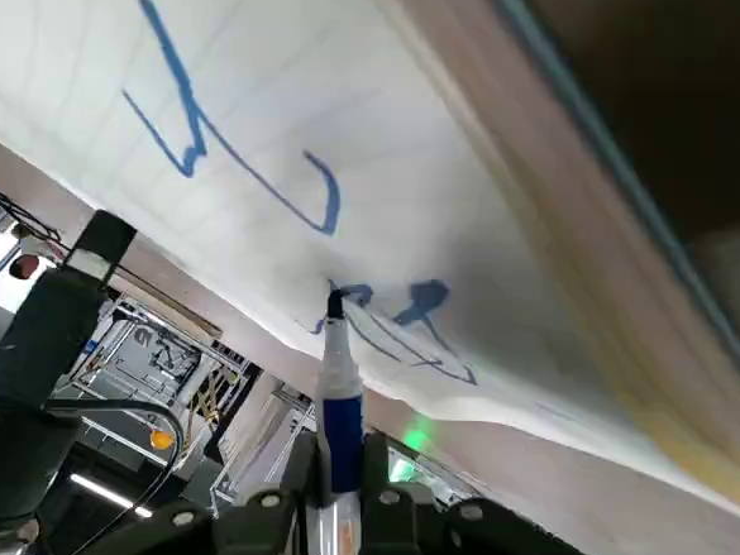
Tell me which of point <326, 430> and point <520, 223> is more distant from the lens. Answer in a sentence.
Answer: Given point <326, 430> and point <520, 223>, the farther one from the lens is point <326, 430>.
Let me know the depth of the marker at <335, 395>. Answer in a sentence.
Answer: The picture puts the marker at <335, 395> at a depth of 0.136 meters.
From the camera, how far is point <84, 194>? Answer in a sentence.
Answer: The depth of point <84, 194> is 0.229 meters.
